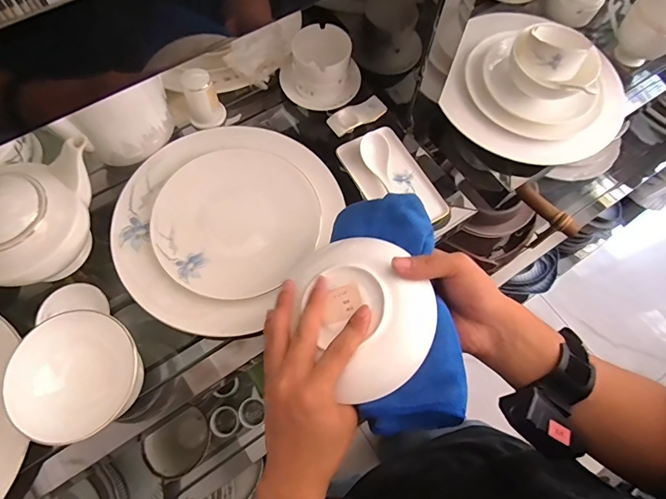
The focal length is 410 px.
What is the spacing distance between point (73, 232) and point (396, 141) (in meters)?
0.406

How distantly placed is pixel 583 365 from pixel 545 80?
0.365 meters

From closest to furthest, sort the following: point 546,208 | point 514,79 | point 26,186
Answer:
point 26,186
point 514,79
point 546,208

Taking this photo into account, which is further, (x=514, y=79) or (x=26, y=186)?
(x=514, y=79)

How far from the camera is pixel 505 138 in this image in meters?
0.556

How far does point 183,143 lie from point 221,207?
119 millimetres

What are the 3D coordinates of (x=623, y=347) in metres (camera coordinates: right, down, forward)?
(1.031, 0.348, 1.504)

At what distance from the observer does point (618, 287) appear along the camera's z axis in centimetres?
172.7

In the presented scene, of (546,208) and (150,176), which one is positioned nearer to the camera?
(150,176)

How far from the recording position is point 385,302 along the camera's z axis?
13.22 inches

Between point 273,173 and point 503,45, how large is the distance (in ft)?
1.176

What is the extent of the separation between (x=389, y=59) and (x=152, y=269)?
0.421 meters

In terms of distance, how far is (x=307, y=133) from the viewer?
63.2cm

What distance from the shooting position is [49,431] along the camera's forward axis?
343 millimetres

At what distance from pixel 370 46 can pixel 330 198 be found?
0.770 ft

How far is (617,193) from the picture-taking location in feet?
4.931

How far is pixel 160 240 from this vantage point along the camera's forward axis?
468 millimetres

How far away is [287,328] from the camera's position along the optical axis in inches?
13.14

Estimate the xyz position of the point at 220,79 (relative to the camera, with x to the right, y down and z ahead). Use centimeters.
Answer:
(-15.8, -23.8, 57.0)

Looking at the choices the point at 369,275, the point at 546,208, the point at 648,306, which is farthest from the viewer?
the point at 648,306

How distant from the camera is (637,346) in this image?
1542 millimetres

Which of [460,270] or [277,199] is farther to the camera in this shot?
[277,199]

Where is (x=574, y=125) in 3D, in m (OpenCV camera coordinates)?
(0.316, -0.163, 0.553)
